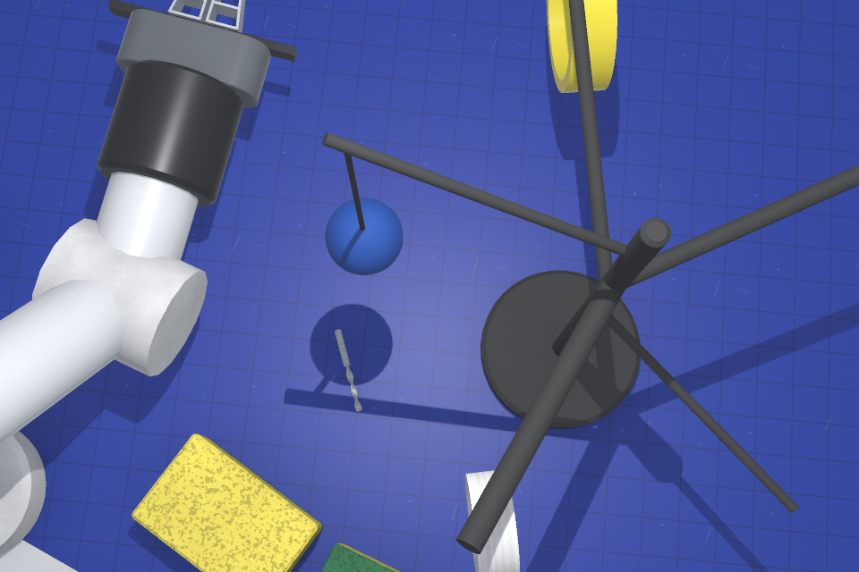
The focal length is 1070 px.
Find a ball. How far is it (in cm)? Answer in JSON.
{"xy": [367, 242], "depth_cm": 52.7}
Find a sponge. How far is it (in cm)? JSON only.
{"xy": [225, 514], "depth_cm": 66.8}
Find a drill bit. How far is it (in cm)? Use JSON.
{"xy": [346, 365], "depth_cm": 72.3}
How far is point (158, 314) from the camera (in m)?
0.605
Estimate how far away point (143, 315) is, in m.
0.605
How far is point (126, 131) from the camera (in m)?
0.625
